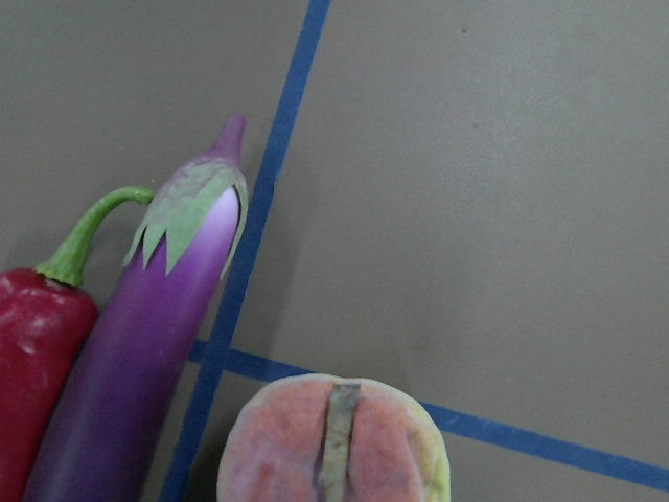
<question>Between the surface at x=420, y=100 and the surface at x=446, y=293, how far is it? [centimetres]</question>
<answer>9.5 centimetres</answer>
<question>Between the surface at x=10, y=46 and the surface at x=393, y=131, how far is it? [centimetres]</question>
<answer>18.9 centimetres</answer>
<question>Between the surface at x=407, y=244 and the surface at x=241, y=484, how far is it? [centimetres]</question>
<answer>12.4 centimetres</answer>
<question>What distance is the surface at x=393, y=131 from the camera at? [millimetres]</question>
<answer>234 millimetres</answer>
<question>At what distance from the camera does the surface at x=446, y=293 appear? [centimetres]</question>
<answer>22.5 centimetres</answer>
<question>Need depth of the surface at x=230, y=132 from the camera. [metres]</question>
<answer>0.214 metres</answer>
